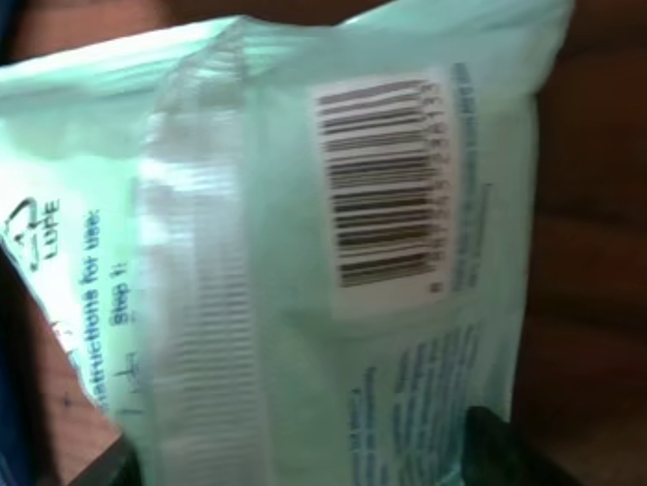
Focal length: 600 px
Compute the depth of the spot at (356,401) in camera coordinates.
Relative to the camera, the spot at (356,401) sits at a depth of 7.5 cm.
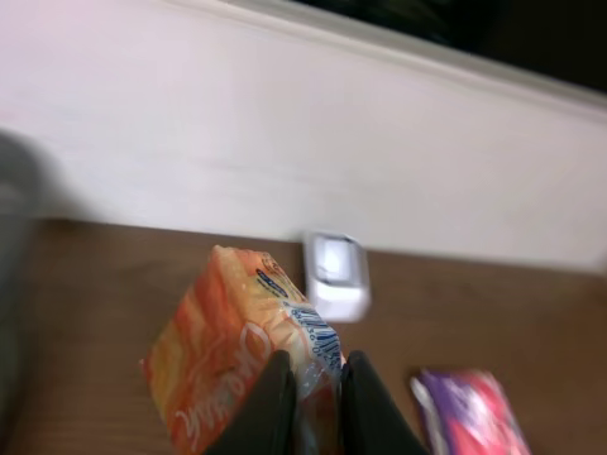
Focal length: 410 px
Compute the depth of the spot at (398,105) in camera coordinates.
Relative to the camera, the spot at (398,105) sits at a depth of 57.6 cm.
